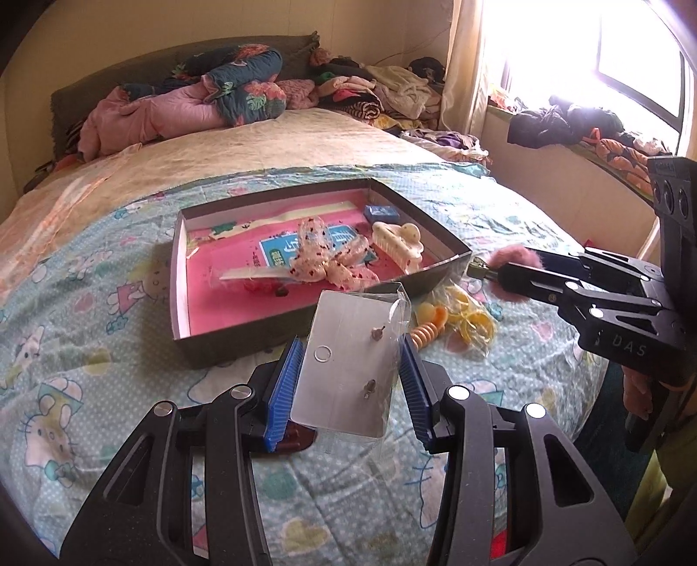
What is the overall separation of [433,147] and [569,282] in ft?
4.83

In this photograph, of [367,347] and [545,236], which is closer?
[367,347]

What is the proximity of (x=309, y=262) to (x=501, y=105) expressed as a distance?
211.2 cm

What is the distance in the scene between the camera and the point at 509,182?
1525mm

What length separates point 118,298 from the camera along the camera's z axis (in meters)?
0.22

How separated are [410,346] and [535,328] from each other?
0.24 meters

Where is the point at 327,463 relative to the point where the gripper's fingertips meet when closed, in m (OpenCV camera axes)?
(-0.013, 0.089, 0.017)

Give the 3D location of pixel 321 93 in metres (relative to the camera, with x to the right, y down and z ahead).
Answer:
(-0.177, -1.227, 1.488)

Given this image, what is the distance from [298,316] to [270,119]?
1.24m

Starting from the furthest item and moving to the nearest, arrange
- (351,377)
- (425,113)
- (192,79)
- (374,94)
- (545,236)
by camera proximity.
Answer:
(425,113) → (374,94) → (192,79) → (545,236) → (351,377)

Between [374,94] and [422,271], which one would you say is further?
[374,94]

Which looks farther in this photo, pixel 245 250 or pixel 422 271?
pixel 245 250

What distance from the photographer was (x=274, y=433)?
0.228ft

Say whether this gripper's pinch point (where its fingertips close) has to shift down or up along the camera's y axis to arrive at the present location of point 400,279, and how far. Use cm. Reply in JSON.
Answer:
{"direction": "up", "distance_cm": 3.3}

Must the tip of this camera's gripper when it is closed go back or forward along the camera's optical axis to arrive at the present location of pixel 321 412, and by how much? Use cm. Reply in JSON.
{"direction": "back", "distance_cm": 3.4}

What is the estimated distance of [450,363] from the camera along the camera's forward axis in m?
0.22

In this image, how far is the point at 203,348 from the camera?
17.4cm

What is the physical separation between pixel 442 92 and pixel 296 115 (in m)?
1.13

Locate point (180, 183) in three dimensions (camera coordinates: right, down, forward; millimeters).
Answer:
(-344, -191, 449)

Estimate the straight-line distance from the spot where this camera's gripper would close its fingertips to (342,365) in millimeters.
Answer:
23

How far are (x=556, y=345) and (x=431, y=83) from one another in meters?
2.15

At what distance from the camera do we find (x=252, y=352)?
201 mm

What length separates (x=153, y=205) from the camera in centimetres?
38.0

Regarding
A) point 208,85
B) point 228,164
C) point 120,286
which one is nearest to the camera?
point 120,286

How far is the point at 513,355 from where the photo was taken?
22.5 centimetres

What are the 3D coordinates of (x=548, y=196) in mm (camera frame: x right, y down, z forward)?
(1285, -519, 1305)

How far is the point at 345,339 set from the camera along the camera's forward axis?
0.377 feet
